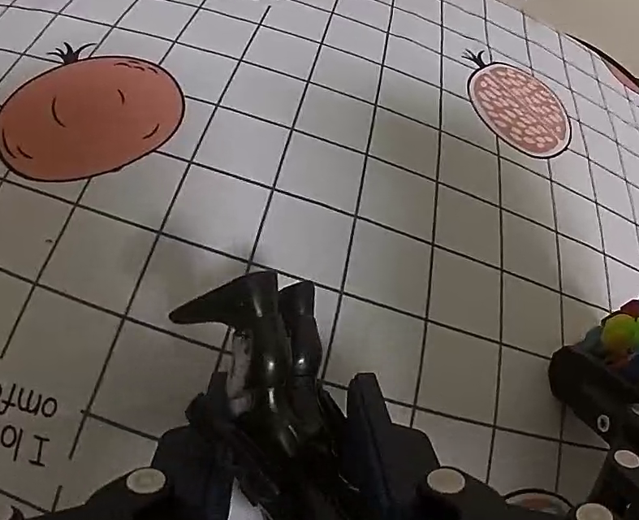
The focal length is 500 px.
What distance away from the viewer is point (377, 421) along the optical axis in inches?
3.73

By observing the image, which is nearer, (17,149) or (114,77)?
(17,149)

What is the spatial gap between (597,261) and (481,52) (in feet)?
0.415

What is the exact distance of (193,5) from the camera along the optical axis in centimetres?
20.0

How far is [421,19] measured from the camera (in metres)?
0.243

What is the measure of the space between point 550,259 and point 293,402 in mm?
131

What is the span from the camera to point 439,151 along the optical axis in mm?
194

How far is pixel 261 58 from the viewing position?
0.633ft

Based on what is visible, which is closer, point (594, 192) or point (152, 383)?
point (152, 383)

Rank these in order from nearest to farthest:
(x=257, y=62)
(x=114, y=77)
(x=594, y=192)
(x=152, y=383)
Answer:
(x=152, y=383), (x=114, y=77), (x=257, y=62), (x=594, y=192)

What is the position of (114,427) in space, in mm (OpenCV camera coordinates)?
(-52, 43, 115)

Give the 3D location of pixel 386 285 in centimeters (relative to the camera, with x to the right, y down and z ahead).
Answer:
(2.1, 0.8, 15.7)

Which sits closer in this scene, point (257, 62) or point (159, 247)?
point (159, 247)

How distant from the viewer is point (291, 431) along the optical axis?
0.319 feet

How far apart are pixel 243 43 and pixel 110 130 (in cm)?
7.2

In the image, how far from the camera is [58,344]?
120mm

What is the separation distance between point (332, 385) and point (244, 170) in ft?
0.249

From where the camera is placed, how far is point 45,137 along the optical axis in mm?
149

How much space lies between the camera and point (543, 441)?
14.6 cm

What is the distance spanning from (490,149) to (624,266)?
0.083 metres

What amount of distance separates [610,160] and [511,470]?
0.180 m

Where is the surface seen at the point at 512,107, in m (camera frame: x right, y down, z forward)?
(0.096, -0.075, 0.226)

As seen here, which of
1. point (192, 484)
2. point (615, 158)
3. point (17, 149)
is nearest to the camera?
point (192, 484)
